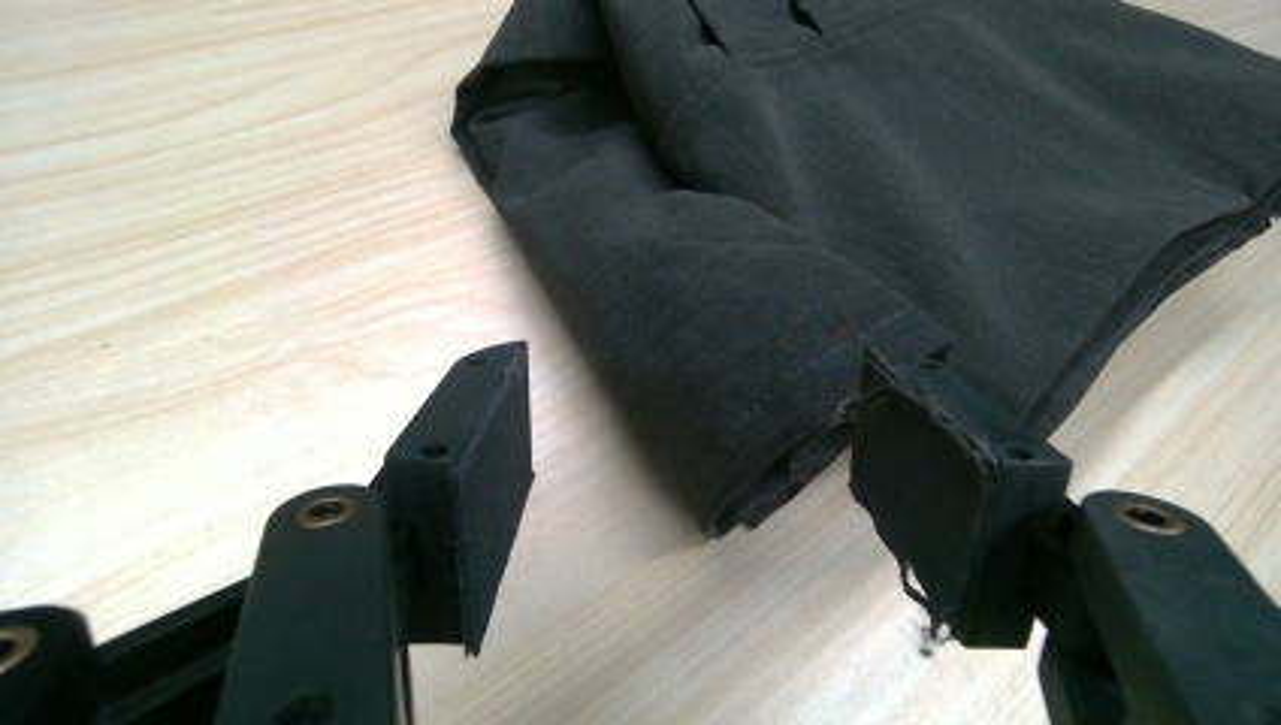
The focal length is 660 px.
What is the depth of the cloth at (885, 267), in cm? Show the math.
Actual size ≈ 18.6 cm
Edge pixels: (533, 267), (1206, 267)
Apparent size = 1206 - 533 = 673 px
Distance from the camera = focal length * actual size / apparent size = 660 * 18.6 / 673 = 18.2 cm
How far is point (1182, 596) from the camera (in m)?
0.056
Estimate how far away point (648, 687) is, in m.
0.140
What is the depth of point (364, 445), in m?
0.160
